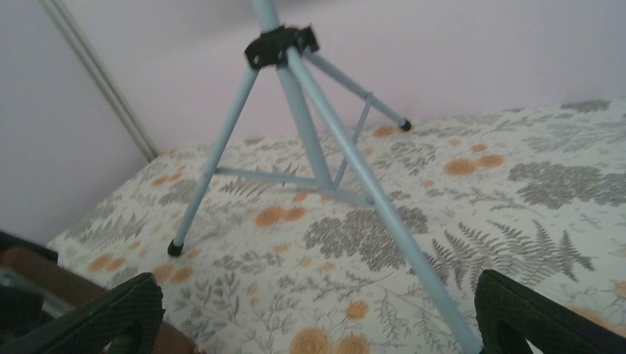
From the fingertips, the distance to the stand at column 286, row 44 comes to 24 centimetres.
